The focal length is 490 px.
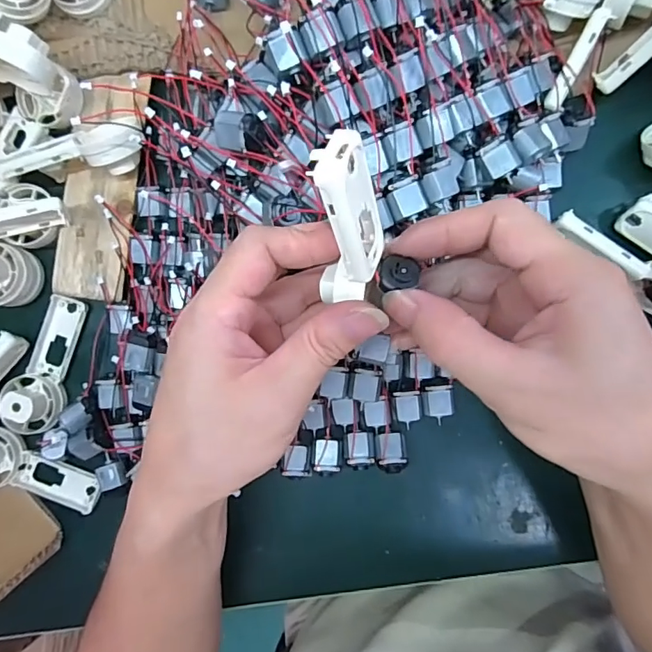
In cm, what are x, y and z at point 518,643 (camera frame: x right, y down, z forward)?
(12.6, 21.0, 33.6)

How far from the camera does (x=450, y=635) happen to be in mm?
340

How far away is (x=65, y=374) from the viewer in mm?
326

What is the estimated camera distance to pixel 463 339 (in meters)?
0.185

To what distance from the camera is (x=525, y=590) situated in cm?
38.5

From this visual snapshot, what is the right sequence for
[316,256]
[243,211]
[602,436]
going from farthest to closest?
[243,211], [316,256], [602,436]

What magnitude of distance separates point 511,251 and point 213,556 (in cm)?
20.3

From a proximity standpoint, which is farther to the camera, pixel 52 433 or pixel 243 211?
pixel 52 433

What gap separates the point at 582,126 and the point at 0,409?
1.302ft

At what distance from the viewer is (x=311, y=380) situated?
19.9 cm

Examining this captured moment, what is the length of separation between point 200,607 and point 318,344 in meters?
0.166

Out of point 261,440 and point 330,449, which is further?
point 330,449

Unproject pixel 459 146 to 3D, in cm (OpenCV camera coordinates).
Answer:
(7.6, -10.4, 28.5)

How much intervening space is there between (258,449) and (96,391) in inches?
6.92

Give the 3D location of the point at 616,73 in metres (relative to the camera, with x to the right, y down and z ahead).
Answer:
(0.169, -0.148, 0.294)

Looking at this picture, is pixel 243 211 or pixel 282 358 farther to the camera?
pixel 243 211

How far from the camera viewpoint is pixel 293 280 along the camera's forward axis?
0.778 ft

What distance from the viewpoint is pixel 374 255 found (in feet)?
0.648

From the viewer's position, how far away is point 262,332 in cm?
23.2

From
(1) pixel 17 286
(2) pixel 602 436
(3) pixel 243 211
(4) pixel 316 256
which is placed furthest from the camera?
(1) pixel 17 286

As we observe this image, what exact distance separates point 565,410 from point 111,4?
0.343 meters

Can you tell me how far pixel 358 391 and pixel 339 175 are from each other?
0.542 ft

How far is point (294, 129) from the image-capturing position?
26.4 cm
